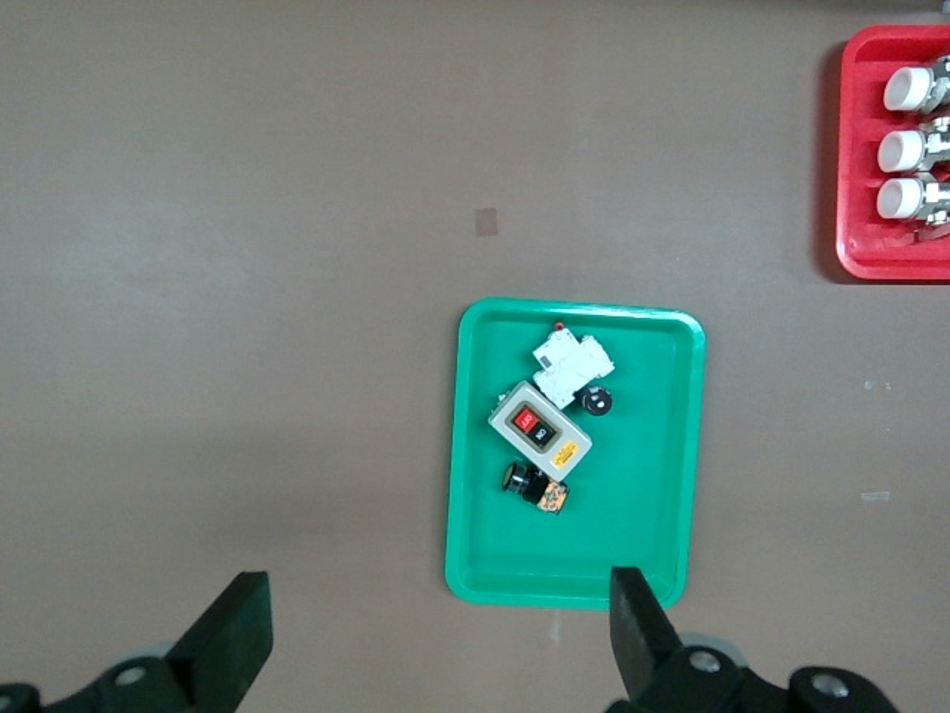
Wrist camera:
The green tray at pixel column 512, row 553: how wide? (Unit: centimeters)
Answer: ~26.5 cm.
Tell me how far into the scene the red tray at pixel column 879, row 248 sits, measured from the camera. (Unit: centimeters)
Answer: ~63.1 cm.
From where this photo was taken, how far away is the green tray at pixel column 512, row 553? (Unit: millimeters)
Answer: ~647 mm.
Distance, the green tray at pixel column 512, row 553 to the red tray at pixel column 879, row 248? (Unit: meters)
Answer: ~0.530 m.
